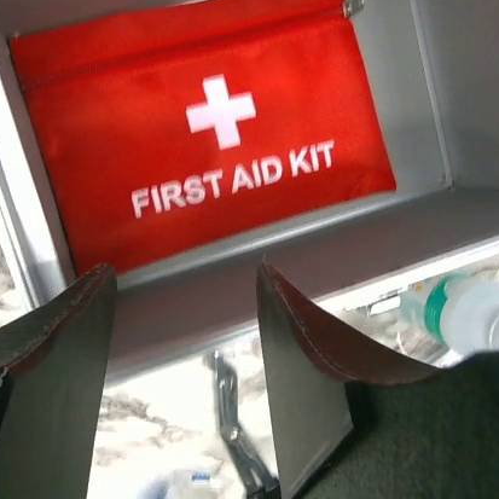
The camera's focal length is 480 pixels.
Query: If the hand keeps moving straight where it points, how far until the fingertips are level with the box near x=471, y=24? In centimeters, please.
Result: ~16.0 cm
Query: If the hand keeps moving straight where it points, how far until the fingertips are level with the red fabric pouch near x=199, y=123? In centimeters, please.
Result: ~11.7 cm
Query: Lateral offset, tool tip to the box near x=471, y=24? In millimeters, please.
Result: 150 mm to the right
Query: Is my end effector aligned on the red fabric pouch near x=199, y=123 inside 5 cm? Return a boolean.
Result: true
